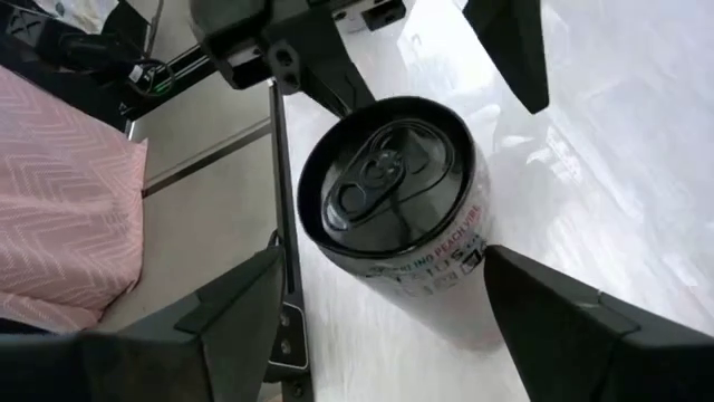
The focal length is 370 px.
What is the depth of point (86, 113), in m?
2.170
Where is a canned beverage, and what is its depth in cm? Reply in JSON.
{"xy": [395, 188], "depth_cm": 10.4}
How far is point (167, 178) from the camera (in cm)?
208.8
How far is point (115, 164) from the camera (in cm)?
207.1
